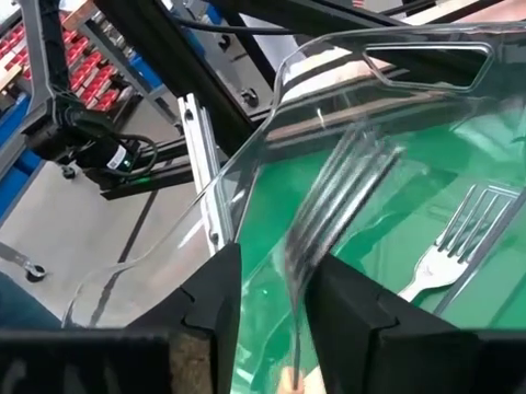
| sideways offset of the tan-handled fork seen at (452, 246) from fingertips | Right: 121mm |
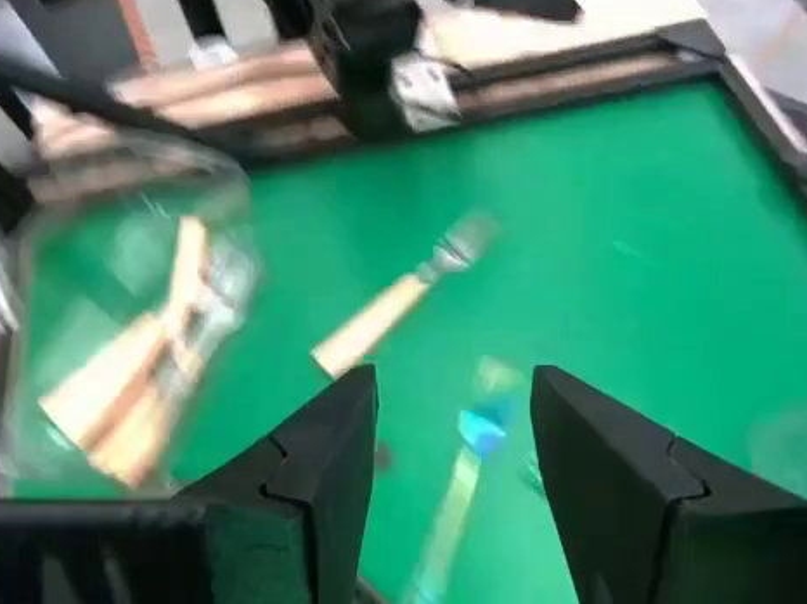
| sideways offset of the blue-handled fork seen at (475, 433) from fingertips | Right: 51mm |
